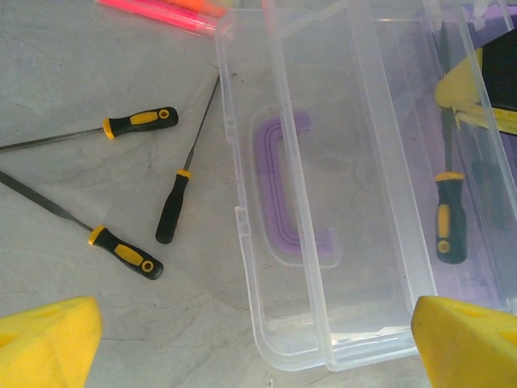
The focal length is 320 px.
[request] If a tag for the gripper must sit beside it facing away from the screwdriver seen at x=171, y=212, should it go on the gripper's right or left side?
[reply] Right.
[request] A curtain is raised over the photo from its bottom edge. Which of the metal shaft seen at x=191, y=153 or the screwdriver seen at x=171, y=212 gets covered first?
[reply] The screwdriver.
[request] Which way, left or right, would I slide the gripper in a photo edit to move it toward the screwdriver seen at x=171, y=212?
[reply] Left.
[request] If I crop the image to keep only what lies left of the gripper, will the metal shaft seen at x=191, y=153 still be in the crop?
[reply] Yes.
